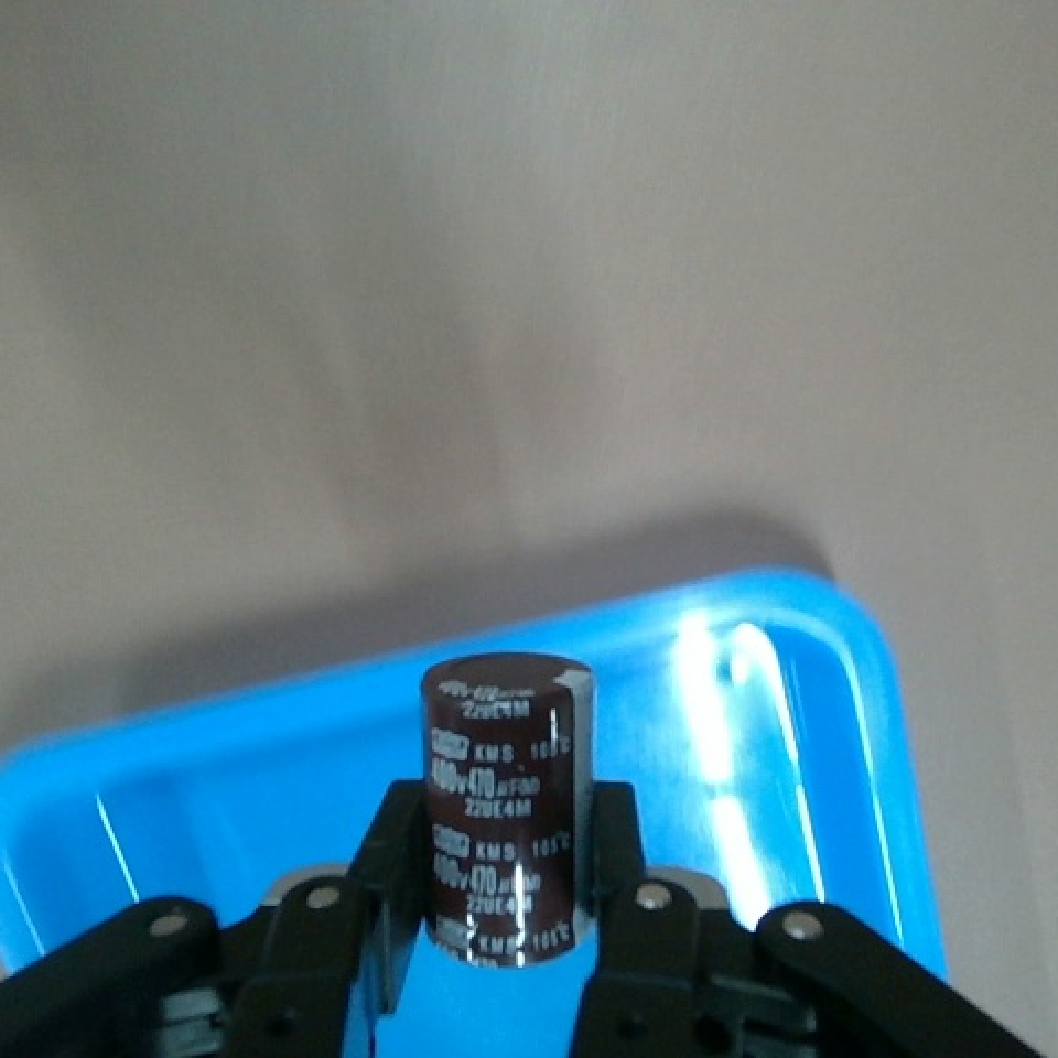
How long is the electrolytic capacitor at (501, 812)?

5.1 centimetres

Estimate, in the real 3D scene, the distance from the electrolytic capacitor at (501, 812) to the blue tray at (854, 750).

13.6 centimetres

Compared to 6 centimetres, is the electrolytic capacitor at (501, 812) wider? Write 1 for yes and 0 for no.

0

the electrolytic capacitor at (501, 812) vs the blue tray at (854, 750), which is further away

The blue tray

